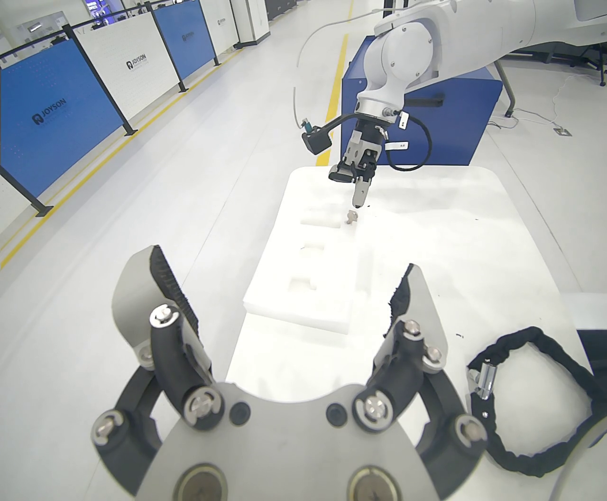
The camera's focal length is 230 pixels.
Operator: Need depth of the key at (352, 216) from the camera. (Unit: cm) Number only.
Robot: 53
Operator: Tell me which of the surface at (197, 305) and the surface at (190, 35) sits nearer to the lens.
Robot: surface at (197, 305)
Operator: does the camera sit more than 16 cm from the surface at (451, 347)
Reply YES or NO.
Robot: YES
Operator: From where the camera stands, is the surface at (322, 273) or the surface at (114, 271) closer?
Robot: surface at (322, 273)
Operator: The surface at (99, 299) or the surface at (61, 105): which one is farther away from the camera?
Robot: surface at (61, 105)
